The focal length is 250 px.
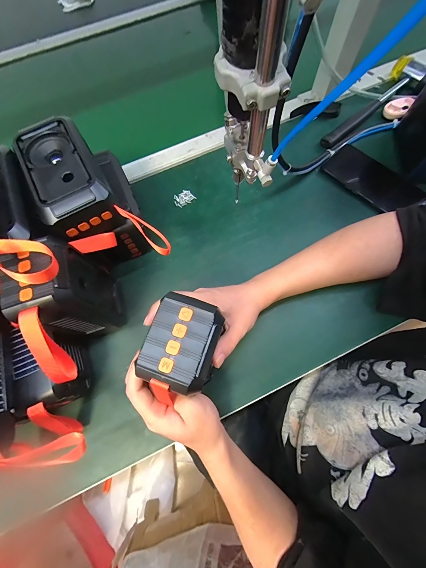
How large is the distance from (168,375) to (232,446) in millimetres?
174

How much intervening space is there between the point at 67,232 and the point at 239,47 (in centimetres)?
23.0

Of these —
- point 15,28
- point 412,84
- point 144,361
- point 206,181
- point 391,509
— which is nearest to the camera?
point 144,361

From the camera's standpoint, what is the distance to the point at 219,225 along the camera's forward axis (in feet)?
1.28

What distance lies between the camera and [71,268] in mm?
249

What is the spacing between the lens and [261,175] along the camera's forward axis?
20.6 cm

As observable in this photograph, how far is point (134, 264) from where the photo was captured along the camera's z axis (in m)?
0.38

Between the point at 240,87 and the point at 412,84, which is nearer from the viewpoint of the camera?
the point at 240,87

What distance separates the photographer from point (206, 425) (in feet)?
0.81

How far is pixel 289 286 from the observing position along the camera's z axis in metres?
0.31

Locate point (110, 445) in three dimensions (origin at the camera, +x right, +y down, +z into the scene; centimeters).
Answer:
(-12.6, 20.0, 30.3)

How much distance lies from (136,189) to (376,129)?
18.05 inches

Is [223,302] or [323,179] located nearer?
[223,302]

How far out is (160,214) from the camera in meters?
0.41

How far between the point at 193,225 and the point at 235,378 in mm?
238

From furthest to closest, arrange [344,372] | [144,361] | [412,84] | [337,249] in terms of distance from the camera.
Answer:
[412,84]
[344,372]
[337,249]
[144,361]

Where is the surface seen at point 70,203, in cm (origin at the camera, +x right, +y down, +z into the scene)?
(-14.7, -8.3, 25.2)

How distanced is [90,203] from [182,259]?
0.513 ft

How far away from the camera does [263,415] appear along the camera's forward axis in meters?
0.45

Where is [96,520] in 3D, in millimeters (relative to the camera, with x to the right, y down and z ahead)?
(-386, 781, 812)

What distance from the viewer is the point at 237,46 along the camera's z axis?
0.467 feet

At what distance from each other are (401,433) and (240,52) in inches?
14.61

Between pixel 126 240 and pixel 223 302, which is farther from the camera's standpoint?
pixel 126 240
